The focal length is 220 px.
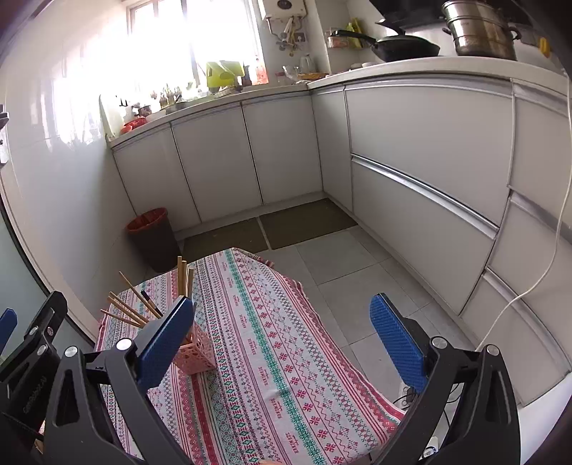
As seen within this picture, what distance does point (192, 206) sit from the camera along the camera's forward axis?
49.56 inches

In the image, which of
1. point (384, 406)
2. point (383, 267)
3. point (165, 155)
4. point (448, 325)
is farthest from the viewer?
point (165, 155)

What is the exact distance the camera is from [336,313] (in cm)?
73.2

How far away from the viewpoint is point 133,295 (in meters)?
0.580

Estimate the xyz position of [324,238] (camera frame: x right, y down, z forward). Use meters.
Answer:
(0.216, 0.008, 1.133)

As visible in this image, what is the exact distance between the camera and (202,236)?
1.336m

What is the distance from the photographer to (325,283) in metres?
0.868

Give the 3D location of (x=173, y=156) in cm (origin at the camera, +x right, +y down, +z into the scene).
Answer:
(-61.4, -44.9, 107.1)

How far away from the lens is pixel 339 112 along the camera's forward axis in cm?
87.7

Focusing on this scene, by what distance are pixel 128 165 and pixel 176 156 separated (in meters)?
0.313

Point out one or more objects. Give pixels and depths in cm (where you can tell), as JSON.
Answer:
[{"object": "wok", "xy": [404, 47]}, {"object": "holder", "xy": [195, 353], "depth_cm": 32.8}]

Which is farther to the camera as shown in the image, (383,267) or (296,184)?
(296,184)

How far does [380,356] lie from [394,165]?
24.76 inches

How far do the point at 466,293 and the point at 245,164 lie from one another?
1213 mm

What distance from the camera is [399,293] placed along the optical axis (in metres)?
0.739

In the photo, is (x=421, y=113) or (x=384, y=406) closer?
(x=384, y=406)

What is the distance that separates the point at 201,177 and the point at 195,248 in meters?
0.419

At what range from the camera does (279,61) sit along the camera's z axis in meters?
1.341
